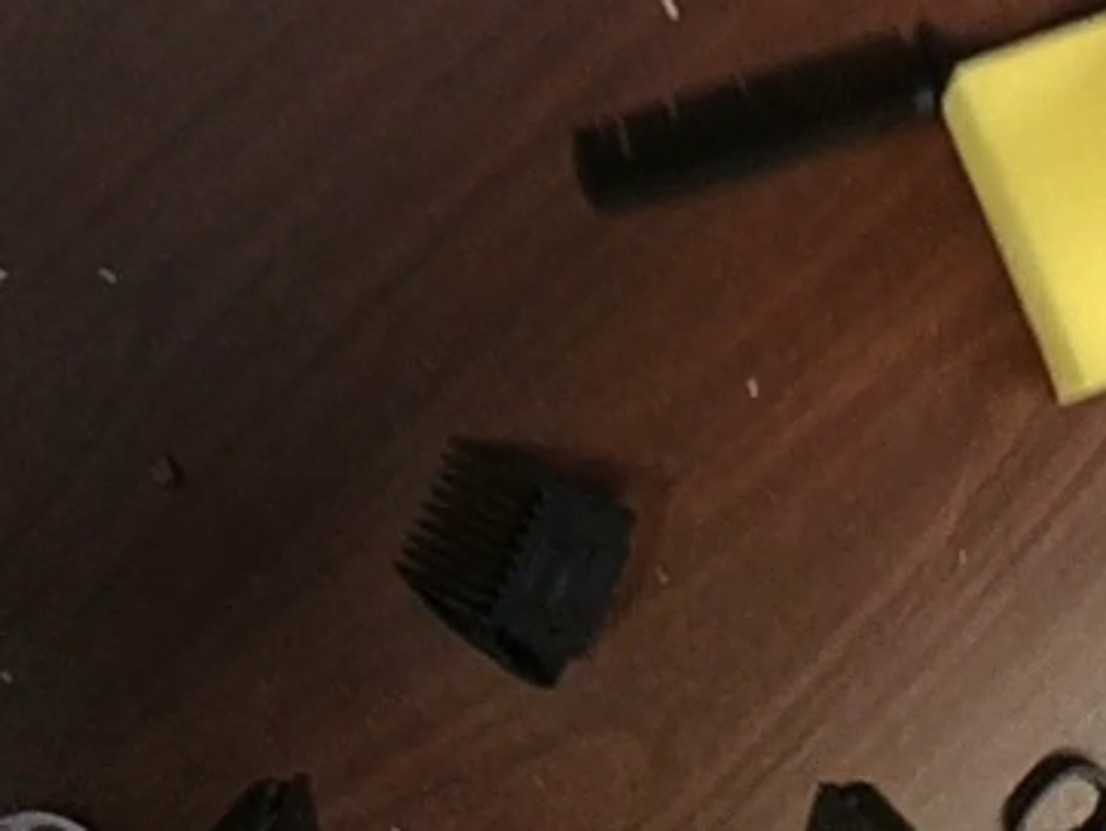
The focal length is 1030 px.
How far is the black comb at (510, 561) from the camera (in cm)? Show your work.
Physical size ≈ 5.1 cm
Edges: (465, 639), (561, 475)
Size in the image = √((561 - 465)² + (639 - 475)²) = 190 px
Depth = focal length · physical size / size in the image = 1030 · 5.1 / 190 = 27.6 cm
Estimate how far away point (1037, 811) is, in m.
0.225
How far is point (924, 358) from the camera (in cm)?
25.5
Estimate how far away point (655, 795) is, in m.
0.251
